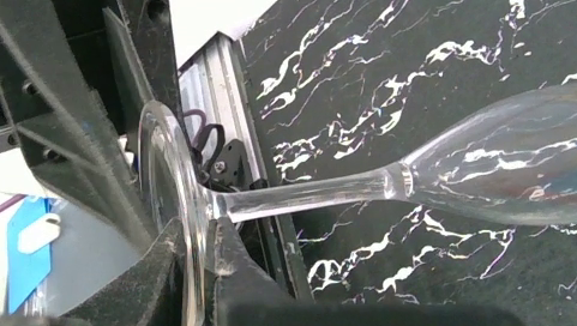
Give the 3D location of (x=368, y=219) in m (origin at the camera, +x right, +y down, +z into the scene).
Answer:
(0.069, 0.050, 0.468)

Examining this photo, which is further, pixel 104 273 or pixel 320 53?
pixel 104 273

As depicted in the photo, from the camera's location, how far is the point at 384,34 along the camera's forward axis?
0.535 m

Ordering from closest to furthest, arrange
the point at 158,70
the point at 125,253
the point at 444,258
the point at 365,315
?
the point at 365,315 → the point at 158,70 → the point at 444,258 → the point at 125,253

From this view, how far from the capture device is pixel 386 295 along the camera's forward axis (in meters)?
0.432

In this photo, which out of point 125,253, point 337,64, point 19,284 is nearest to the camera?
point 337,64

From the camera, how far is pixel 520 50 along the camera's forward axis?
431 mm

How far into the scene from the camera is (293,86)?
60.2cm

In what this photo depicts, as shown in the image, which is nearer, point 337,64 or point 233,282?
point 233,282

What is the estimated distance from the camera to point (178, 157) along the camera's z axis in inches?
6.06

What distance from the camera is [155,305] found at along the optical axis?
0.080 metres

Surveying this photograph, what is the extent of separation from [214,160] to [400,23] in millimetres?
264

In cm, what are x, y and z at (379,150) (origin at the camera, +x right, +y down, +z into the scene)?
(8.2, -1.1, 48.9)

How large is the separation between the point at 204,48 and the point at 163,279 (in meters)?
0.710

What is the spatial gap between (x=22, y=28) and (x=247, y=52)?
0.554 m

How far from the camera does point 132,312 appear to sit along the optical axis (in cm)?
7.6

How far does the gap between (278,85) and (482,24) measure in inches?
9.38

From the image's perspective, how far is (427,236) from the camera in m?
0.427

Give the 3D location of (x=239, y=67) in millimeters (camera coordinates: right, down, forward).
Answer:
(-67, -127, 691)

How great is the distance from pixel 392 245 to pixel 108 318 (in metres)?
0.390

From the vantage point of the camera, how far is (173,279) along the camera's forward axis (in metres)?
0.096

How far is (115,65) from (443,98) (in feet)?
1.128
